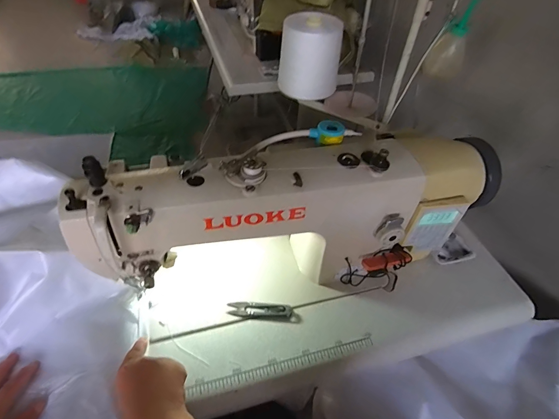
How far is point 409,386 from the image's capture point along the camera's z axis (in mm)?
632

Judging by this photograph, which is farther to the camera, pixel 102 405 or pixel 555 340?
pixel 555 340

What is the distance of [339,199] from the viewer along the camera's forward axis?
0.430 meters

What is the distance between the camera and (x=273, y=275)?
574mm

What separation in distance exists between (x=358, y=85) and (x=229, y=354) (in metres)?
1.009

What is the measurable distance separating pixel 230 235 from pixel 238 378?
20.4 centimetres

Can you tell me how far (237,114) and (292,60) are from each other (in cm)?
160.5

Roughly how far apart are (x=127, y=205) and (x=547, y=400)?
78.9cm

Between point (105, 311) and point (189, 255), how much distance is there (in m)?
0.153

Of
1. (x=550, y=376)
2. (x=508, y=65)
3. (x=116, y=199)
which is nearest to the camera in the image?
(x=116, y=199)

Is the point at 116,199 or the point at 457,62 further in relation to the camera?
the point at 457,62

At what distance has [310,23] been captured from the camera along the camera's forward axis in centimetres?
75.4

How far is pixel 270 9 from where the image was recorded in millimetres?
1048

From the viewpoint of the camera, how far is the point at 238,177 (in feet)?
1.332

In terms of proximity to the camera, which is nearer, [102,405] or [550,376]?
[102,405]

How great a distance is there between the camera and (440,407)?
598 mm

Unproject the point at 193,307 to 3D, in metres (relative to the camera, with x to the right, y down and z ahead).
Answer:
(-0.136, 0.155, 0.523)

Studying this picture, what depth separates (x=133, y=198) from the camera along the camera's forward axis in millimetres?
369

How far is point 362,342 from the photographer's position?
502mm

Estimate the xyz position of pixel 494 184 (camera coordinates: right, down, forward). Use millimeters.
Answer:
(326, -38, 498)

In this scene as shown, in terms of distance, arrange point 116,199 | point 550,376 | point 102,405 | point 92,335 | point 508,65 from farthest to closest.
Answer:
1. point 508,65
2. point 550,376
3. point 92,335
4. point 102,405
5. point 116,199

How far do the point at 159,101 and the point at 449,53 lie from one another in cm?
233.6

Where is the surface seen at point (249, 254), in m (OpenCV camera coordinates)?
(-0.055, 0.081, 0.593)
